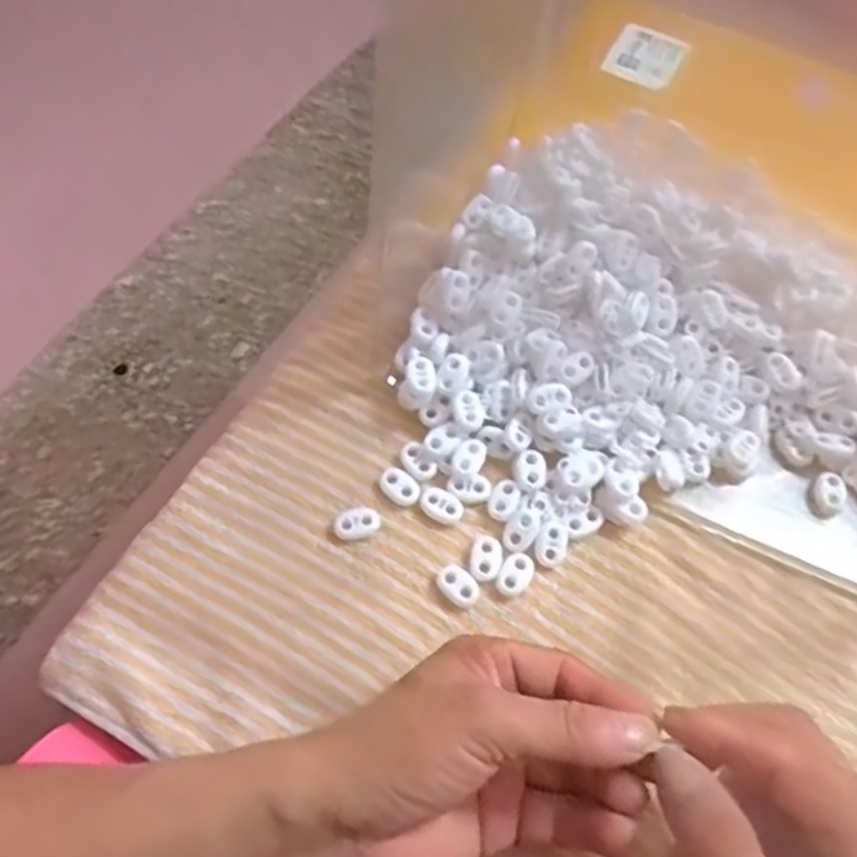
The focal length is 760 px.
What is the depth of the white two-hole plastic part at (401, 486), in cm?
38.7
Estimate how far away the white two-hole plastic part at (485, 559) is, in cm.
37.1
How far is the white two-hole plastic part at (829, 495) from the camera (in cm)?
38.7
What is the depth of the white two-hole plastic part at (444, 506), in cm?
38.3
